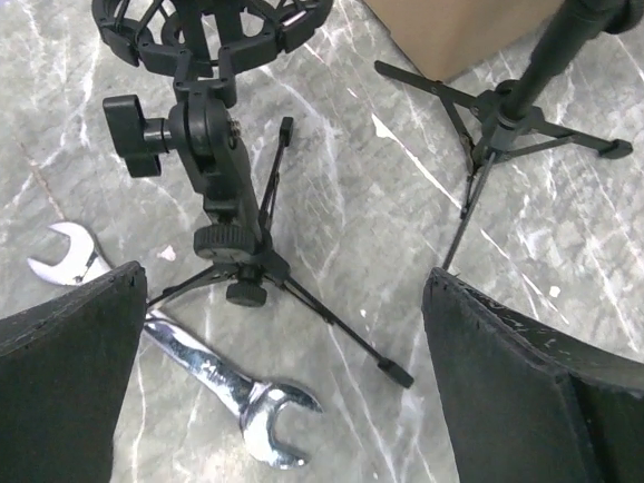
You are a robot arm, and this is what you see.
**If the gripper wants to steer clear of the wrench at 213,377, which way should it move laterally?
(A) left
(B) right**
(B)

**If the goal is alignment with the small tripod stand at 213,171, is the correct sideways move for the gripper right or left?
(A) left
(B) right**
(A)

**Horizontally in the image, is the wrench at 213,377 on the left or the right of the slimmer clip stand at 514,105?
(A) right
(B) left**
(B)

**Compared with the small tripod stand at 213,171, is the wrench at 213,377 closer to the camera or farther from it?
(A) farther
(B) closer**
(A)

